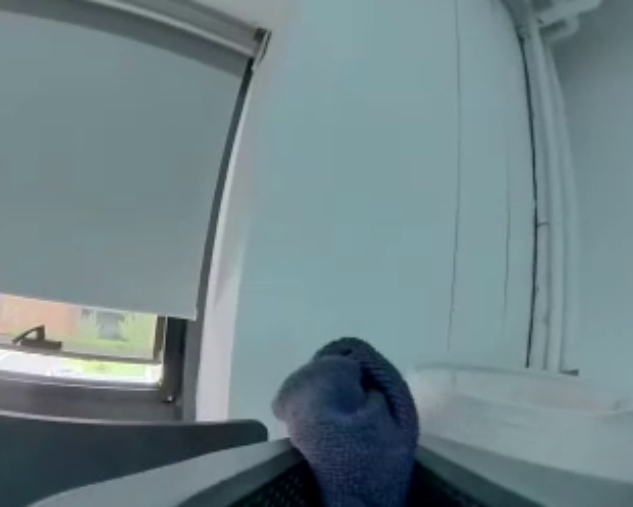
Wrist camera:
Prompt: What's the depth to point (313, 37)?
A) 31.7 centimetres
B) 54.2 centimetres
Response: B) 54.2 centimetres

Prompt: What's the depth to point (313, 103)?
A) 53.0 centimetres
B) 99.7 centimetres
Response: A) 53.0 centimetres

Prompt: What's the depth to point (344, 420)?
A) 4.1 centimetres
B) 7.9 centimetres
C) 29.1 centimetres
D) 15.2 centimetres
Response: B) 7.9 centimetres

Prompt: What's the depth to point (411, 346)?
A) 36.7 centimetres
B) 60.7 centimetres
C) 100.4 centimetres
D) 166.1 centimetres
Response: B) 60.7 centimetres

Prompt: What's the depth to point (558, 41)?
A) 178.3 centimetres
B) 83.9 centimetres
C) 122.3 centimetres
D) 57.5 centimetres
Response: C) 122.3 centimetres

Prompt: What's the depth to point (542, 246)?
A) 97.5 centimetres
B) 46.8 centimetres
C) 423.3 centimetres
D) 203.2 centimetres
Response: A) 97.5 centimetres

